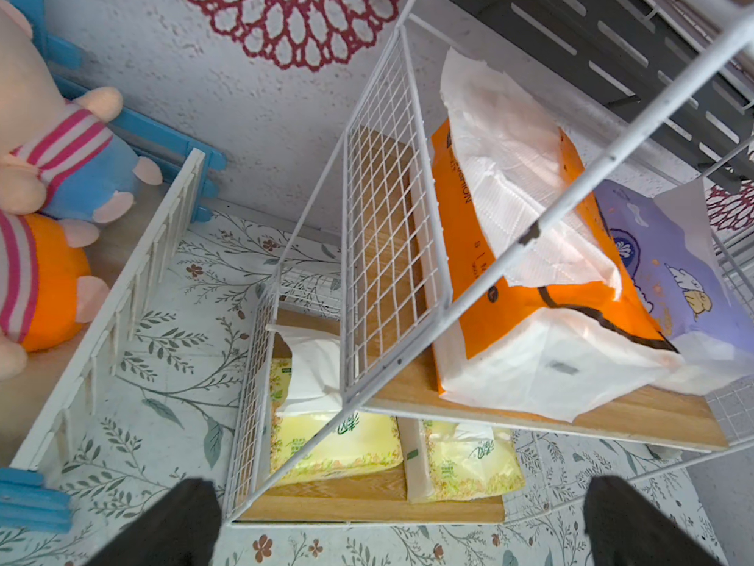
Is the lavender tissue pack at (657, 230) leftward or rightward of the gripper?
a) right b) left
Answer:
a
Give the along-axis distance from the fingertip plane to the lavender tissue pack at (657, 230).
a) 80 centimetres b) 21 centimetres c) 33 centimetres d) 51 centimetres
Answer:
b
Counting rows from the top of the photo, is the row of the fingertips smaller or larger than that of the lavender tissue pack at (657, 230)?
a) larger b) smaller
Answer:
a
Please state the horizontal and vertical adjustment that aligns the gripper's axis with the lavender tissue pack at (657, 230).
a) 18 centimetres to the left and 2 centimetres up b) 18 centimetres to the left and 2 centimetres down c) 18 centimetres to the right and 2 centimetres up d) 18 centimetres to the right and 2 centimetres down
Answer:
d
